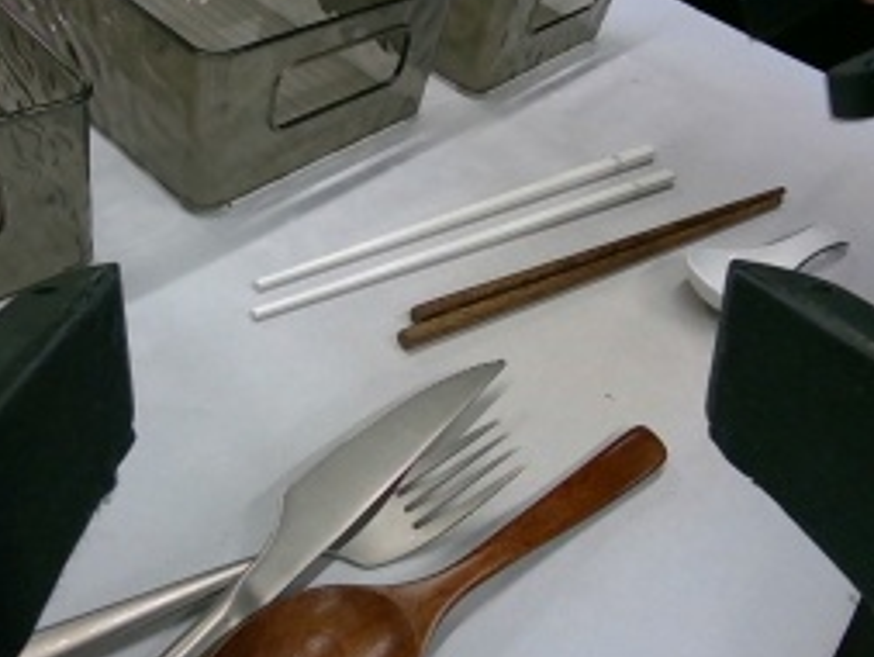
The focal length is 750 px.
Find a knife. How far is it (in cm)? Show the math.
Location: (343, 482)
Endpoints: (297, 480), (348, 531)
Apparent size = √((348 − 297)² + (531 − 480)²) = 72 px
Actual size ≈ 2.1 cm
Depth = focal length × actual size ÷ apparent size = 750 × 2.1 ÷ 72 = 21.9 cm
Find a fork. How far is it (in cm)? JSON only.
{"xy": [426, 506], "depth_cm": 23.7}
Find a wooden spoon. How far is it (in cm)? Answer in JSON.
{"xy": [333, 624], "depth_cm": 19.2}
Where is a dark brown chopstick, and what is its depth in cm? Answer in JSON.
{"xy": [471, 306], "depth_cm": 30.1}
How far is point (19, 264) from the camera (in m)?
0.254
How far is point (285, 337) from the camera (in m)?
0.277
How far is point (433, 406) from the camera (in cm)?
26.1
